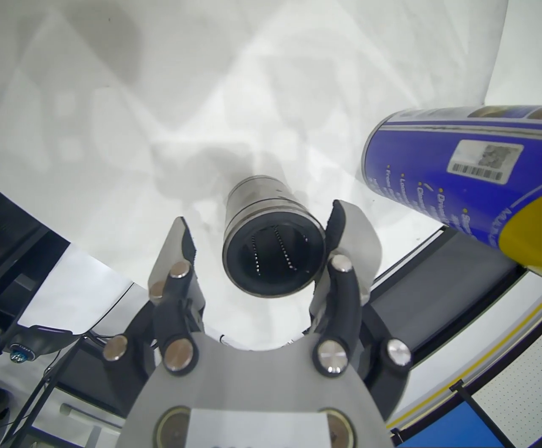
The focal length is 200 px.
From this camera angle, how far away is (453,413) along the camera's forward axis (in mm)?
1432

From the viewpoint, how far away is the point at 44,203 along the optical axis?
14.1 cm

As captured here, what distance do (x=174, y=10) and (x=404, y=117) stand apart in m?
0.153

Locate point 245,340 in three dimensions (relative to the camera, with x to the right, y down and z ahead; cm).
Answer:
(-1.7, 13.4, 21.7)

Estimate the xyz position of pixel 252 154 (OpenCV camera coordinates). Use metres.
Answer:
(-0.007, -0.044, 0.143)

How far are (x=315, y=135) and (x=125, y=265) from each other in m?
0.182

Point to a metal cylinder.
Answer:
(272, 242)

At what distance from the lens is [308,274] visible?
0.337 ft

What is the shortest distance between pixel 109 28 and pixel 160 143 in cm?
6.9

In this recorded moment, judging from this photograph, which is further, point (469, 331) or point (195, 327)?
point (469, 331)

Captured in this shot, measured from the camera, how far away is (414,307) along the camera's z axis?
522mm

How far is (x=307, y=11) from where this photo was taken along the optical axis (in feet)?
0.372

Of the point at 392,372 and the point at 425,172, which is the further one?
the point at 425,172

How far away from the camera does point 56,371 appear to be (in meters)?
0.774

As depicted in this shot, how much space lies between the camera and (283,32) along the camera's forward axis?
117mm

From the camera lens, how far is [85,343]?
841 mm

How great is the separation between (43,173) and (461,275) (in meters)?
0.813

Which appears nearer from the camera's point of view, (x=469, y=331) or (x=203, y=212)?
(x=203, y=212)
